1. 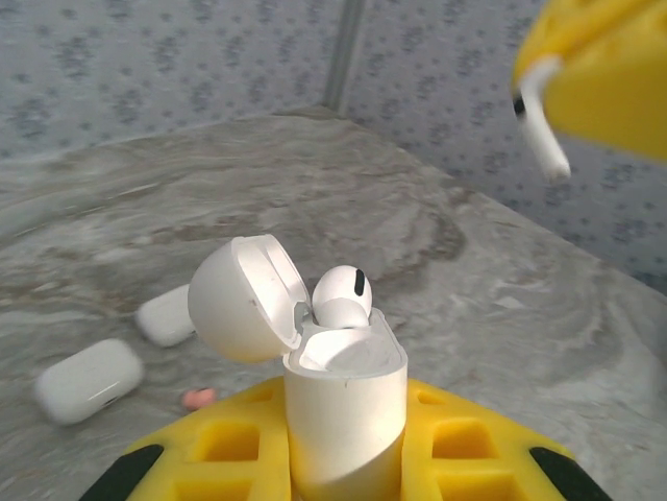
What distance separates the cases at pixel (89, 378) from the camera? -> 267 mm
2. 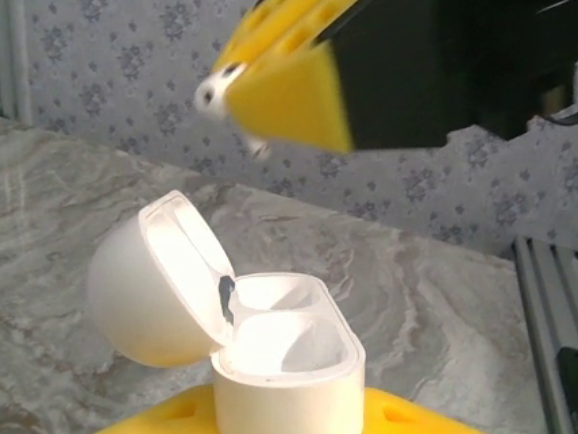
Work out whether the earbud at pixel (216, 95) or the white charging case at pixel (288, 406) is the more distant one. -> the earbud
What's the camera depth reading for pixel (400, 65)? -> 134 mm
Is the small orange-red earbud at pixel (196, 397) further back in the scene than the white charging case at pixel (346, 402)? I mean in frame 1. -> yes
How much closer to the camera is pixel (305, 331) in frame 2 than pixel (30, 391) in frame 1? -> 193 mm
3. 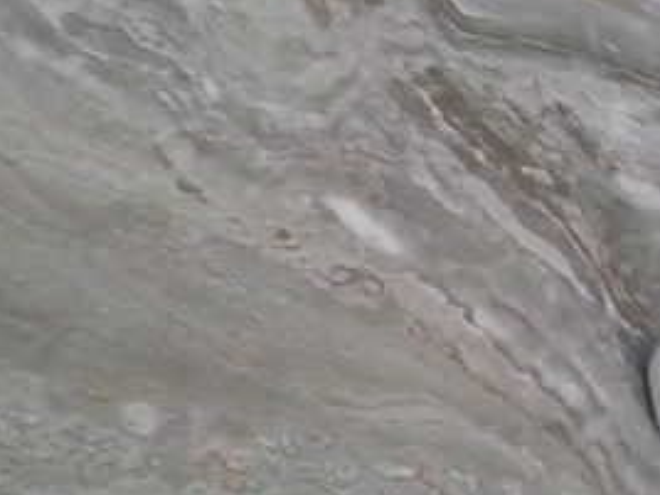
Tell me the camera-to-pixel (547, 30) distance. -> 459 mm
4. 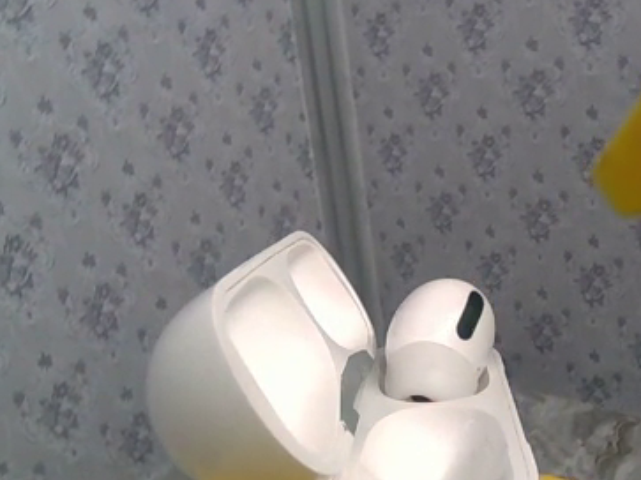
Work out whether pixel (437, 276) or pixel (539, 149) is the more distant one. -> pixel (437, 276)
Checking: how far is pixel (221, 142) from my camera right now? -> 706 mm
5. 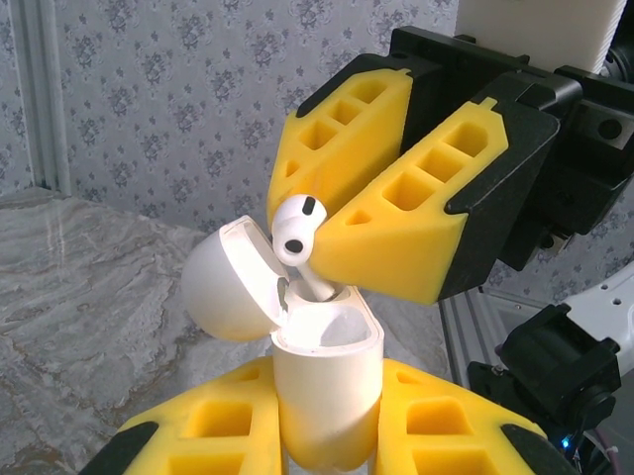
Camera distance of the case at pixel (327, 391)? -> 66 mm
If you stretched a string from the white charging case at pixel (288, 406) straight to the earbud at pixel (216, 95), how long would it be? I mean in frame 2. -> 93 mm
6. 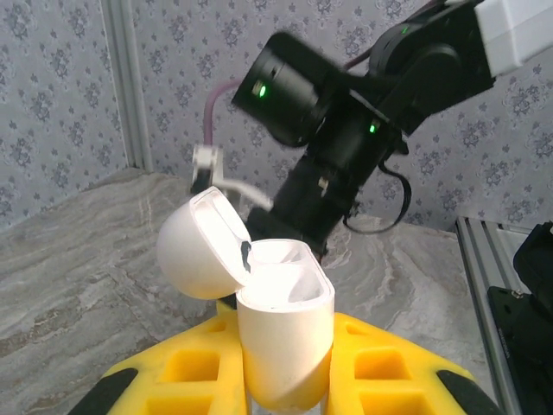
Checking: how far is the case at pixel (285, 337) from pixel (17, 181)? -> 668 mm
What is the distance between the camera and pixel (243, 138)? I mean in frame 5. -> 655 mm
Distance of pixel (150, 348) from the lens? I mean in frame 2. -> 77 mm
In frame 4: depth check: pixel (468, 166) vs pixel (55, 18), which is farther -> pixel (468, 166)
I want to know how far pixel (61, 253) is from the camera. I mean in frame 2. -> 482 mm
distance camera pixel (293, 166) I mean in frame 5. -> 107 mm
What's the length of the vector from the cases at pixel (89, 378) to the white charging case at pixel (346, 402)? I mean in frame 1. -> 266 mm
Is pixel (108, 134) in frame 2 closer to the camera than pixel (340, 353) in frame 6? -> no
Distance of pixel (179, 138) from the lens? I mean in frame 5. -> 671 mm
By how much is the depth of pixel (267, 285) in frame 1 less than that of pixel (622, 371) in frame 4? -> 617 mm
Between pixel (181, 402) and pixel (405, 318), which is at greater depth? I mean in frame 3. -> pixel (405, 318)
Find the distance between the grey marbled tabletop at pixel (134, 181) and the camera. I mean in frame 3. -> 303 mm
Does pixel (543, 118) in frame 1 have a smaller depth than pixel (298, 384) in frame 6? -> no
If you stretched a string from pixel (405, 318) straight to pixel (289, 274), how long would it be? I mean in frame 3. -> 44 mm
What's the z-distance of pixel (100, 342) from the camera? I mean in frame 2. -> 399 mm
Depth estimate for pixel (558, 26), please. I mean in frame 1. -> 90 mm
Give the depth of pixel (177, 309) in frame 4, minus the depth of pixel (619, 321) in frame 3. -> 305 mm
